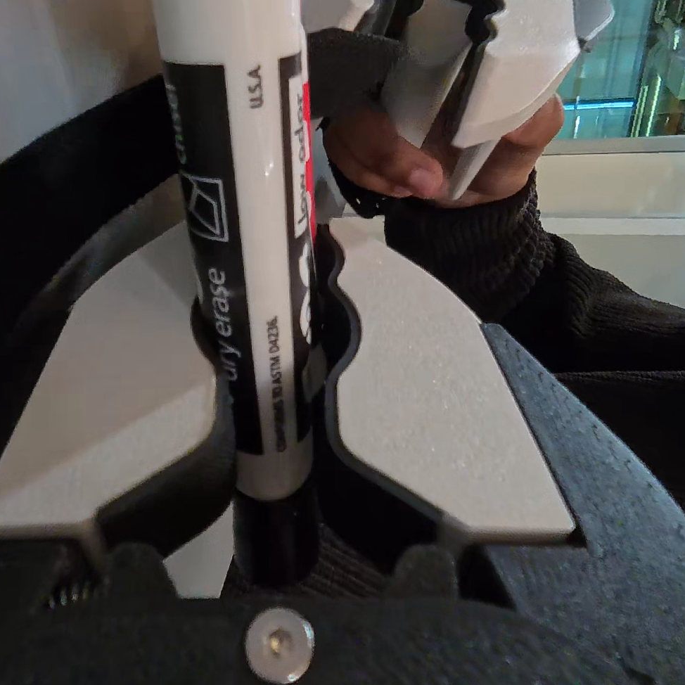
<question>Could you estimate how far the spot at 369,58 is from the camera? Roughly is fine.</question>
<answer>The range from the camera to the spot at 369,58 is 0.12 m.</answer>
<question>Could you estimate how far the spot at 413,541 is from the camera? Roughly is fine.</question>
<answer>The range from the camera to the spot at 413,541 is 0.07 m.</answer>
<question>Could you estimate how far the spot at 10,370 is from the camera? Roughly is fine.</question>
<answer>The range from the camera to the spot at 10,370 is 0.08 m.</answer>
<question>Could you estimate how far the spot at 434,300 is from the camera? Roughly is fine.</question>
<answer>The range from the camera to the spot at 434,300 is 0.10 m.</answer>
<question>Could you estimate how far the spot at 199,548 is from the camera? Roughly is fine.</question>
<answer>The range from the camera to the spot at 199,548 is 0.18 m.</answer>
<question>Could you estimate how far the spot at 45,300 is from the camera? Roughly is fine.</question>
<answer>The range from the camera to the spot at 45,300 is 0.10 m.</answer>
